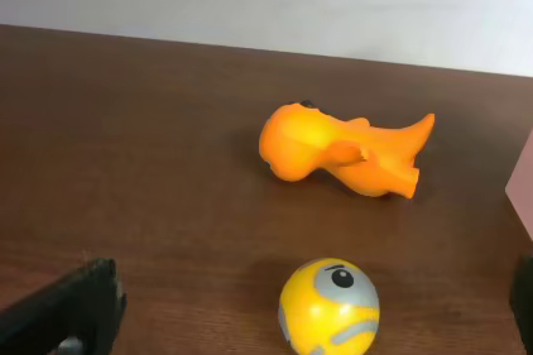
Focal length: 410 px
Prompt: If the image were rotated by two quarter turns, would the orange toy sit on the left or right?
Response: left

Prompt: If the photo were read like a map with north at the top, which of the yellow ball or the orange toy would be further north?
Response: the orange toy

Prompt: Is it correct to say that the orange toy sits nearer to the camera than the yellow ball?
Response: no

